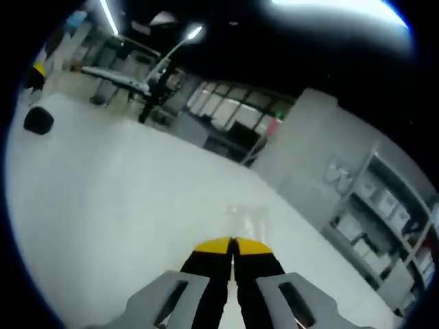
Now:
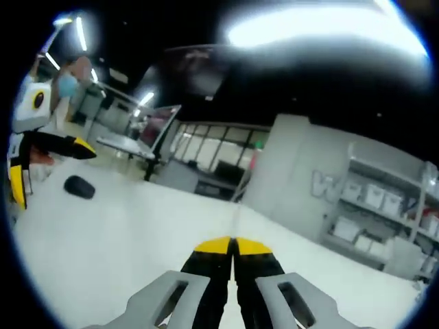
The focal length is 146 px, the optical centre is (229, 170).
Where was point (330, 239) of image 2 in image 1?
[332, 232]
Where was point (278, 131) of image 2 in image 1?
[302, 106]
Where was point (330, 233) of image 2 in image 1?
[333, 225]
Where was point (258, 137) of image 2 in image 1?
[280, 106]
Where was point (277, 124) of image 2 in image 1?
[303, 98]
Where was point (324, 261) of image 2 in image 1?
[331, 266]
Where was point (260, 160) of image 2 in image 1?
[278, 131]
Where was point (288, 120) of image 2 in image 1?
[316, 96]
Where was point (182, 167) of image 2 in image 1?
[193, 120]
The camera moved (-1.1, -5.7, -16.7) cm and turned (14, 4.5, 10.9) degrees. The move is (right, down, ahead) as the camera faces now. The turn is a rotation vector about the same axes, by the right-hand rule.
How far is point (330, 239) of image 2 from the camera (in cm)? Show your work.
In image 1: (332, 232)
Lens distortion: too large to triangulate
Depth ≈ 143.2 cm
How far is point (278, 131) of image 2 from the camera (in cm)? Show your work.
In image 1: (302, 106)
Lens distortion: too large to triangulate
Depth ≈ 283.4 cm
